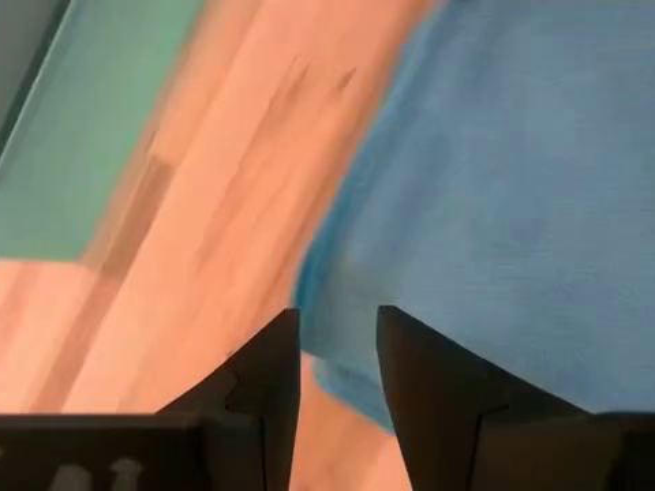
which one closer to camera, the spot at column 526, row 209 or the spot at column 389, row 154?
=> The spot at column 526, row 209
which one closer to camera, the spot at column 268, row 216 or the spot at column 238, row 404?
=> The spot at column 238, row 404
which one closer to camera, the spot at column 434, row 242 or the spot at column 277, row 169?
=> The spot at column 434, row 242
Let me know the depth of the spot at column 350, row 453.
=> 15.6 centimetres
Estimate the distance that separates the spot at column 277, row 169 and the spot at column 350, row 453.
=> 12.3 centimetres
